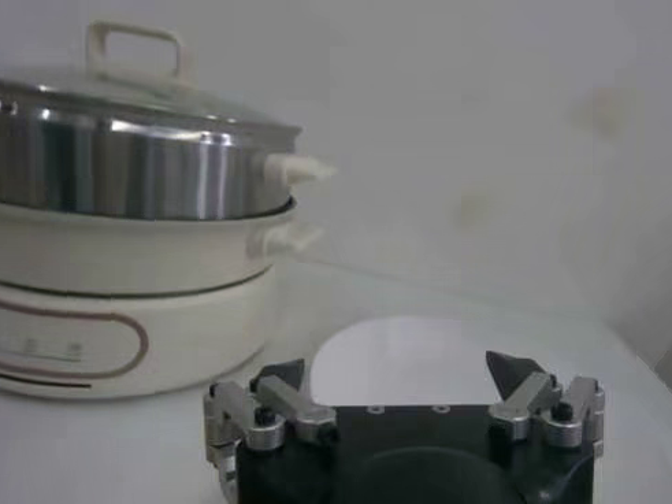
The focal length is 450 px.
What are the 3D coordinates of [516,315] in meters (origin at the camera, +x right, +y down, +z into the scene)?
(0.278, 0.098, 0.669)

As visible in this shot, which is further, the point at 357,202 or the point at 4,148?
the point at 357,202

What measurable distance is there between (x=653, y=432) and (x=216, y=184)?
424mm

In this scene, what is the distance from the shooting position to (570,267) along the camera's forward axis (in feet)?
2.235

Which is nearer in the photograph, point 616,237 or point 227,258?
point 227,258

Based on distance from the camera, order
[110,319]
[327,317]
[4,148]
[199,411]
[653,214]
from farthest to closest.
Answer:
[653,214] > [327,317] > [199,411] > [110,319] > [4,148]

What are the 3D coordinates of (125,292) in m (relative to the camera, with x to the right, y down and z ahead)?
(-0.149, 0.029, 0.334)

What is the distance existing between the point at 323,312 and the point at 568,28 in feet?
1.715

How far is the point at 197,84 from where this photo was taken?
0.747 meters

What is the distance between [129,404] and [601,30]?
0.724 meters

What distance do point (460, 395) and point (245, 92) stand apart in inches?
22.26

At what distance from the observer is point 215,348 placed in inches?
15.37

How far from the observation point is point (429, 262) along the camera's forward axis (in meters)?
0.724

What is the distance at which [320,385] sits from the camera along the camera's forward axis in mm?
379

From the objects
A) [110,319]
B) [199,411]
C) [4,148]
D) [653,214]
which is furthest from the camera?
[653,214]

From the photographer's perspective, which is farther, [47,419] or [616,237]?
[616,237]

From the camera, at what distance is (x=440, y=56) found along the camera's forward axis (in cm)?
65.5

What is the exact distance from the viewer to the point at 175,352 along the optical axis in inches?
14.38

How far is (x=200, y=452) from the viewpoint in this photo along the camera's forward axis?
32.6 cm

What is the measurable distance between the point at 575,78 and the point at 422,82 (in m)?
0.220

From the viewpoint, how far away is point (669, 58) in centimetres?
59.0

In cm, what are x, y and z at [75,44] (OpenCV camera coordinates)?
(-42.0, -33.7, 77.5)

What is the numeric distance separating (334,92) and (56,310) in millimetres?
516
